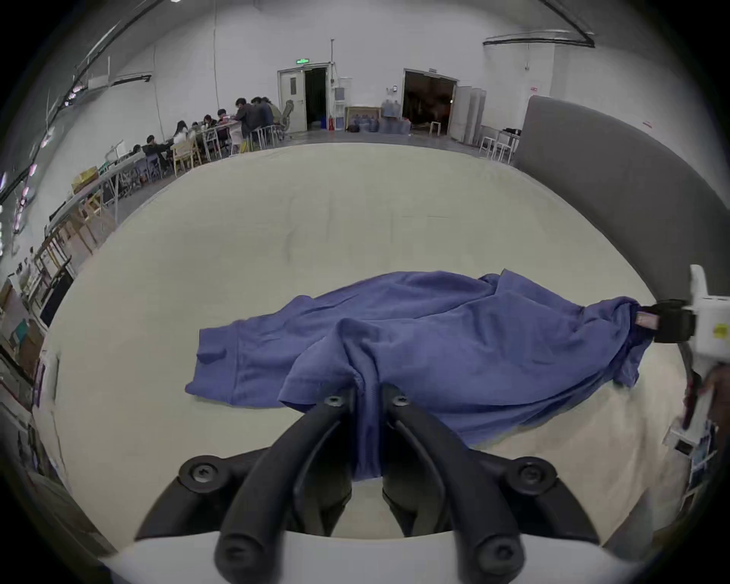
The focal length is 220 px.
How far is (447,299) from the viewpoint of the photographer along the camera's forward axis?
23.2 centimetres

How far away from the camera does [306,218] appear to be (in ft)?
1.20

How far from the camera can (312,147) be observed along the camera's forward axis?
2.830 ft

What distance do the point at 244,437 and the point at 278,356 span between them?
8.1cm

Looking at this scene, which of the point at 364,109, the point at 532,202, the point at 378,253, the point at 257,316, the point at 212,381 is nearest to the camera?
the point at 212,381

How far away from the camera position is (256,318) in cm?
21.7

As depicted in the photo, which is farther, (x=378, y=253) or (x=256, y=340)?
(x=378, y=253)

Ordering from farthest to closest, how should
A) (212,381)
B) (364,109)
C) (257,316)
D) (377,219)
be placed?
1. (364,109)
2. (377,219)
3. (257,316)
4. (212,381)

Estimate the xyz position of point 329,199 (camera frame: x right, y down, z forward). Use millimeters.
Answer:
(-76, -194, 421)

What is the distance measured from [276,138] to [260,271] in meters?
5.49

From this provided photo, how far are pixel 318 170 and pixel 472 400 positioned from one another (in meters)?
0.67

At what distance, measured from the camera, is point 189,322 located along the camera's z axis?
21.0 centimetres

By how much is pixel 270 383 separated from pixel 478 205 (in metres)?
0.54

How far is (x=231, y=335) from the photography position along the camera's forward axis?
0.20m

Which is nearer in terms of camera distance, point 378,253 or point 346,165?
point 378,253

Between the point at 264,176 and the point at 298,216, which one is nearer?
the point at 298,216

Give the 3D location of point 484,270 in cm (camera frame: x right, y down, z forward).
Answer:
(17.6, -3.3, 28.7)

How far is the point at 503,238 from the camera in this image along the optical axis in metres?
0.35

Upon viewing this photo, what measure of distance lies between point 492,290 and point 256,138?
5156 mm

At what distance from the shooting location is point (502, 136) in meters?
4.21

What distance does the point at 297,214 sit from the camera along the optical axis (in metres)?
0.38

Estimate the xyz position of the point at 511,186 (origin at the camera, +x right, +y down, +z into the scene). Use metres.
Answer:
(0.547, -0.395, 0.625)

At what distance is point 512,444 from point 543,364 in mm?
85
